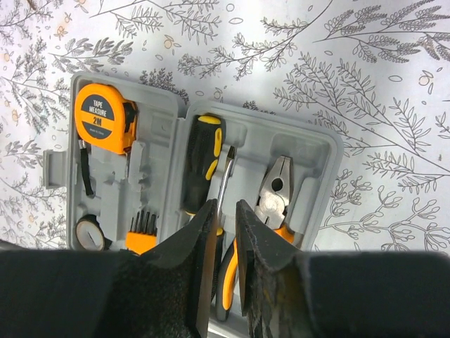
gripper has to go left to reach the pliers at [277, 186]? Nope
gripper has to go left to reach the case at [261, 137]? Nope
Report the depth value at the case. The case sits 0.214 meters from the camera.
